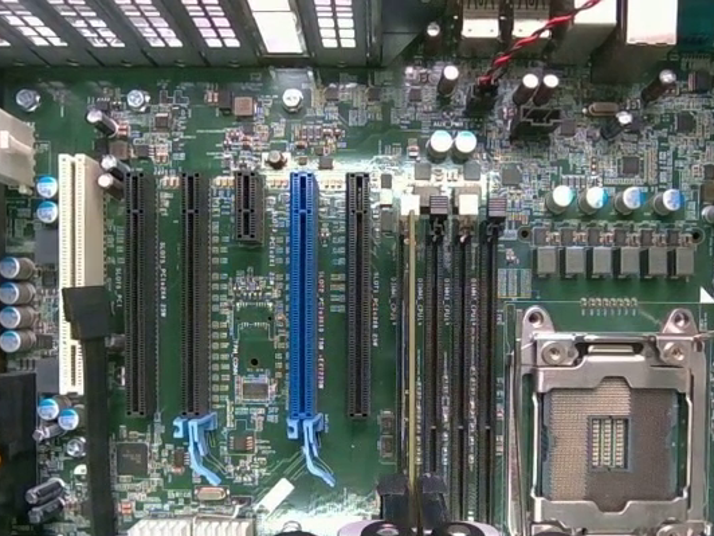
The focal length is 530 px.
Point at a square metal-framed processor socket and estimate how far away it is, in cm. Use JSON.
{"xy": [614, 403], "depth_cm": 19.9}
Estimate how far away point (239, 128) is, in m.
0.20
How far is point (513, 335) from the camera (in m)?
0.20
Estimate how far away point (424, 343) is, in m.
0.20
